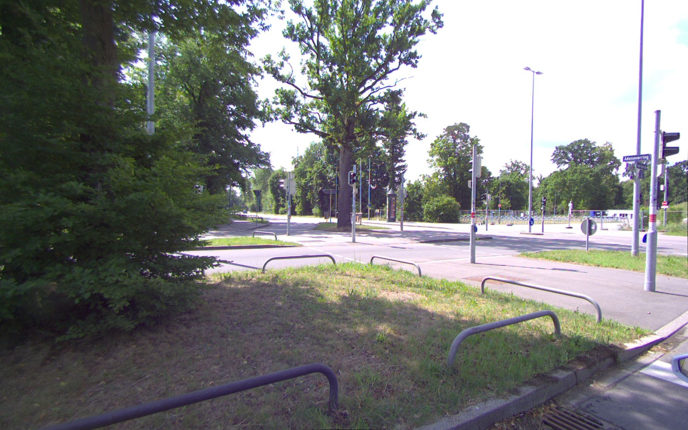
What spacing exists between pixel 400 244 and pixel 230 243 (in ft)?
22.9

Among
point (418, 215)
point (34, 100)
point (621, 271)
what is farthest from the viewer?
point (418, 215)

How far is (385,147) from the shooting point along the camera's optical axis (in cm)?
6874

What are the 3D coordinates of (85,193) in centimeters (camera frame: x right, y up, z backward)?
(-285, 25, -385)

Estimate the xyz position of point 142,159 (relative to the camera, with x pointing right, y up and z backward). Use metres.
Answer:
(-2.65, 0.72, -4.58)

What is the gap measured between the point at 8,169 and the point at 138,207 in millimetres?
1236

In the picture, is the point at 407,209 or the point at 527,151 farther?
the point at 407,209

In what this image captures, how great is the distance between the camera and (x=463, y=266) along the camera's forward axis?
9.41 m

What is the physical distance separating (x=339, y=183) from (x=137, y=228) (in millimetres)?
21161

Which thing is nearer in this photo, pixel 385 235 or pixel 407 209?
pixel 385 235

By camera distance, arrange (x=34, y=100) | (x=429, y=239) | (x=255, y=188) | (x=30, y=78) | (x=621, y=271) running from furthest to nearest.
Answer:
(x=255, y=188), (x=429, y=239), (x=621, y=271), (x=34, y=100), (x=30, y=78)

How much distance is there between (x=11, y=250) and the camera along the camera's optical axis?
10.0 ft

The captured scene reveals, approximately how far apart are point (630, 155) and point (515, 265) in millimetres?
6671

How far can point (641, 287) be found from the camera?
23.1ft

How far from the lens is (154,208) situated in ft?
12.0

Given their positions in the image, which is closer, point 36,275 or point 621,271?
point 36,275

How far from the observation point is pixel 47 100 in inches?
140

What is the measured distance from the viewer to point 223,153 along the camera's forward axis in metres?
33.6

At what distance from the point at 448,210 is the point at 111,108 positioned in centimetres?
5424

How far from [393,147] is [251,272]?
64.3 m

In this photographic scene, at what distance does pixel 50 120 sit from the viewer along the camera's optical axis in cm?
378

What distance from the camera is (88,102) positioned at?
3868mm

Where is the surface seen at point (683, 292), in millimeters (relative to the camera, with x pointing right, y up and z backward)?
(6429, -1384, -6738)
